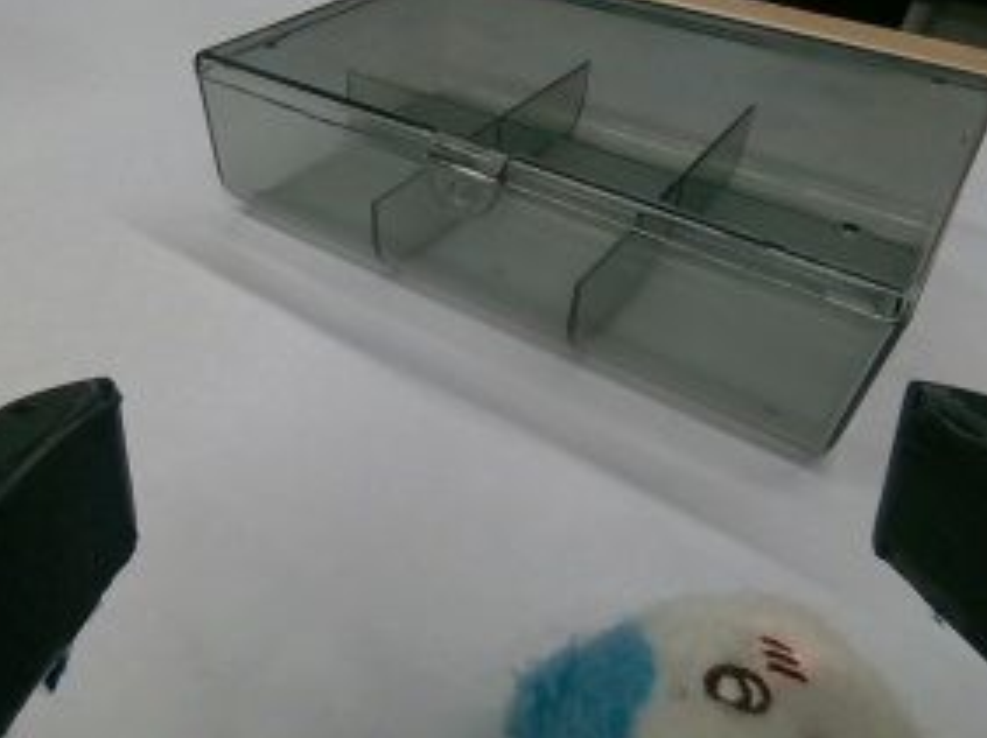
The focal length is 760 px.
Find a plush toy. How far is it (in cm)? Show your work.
Position in the image: (715, 704)
Opposite edges: (516, 697), (894, 697)
Size in pixels = 894 - 516 = 378 px
Actual size ≈ 5.0 cm
Depth = focal length * actual size / size in pixels = 760 * 5.0 / 378 = 10.1 cm
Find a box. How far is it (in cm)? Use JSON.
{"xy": [743, 162], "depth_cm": 24.8}
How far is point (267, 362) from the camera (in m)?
0.19
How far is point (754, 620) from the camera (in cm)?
11.0
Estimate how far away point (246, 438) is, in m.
0.17
